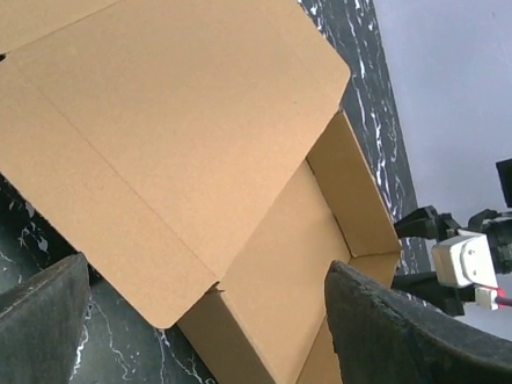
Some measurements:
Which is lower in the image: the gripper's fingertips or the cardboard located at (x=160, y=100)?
The gripper's fingertips are lower in the image.
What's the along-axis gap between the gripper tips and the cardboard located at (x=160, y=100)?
Something like 17cm.
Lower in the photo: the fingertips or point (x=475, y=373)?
Point (x=475, y=373) is lower in the photo.
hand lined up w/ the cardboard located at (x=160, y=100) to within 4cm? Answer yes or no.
no
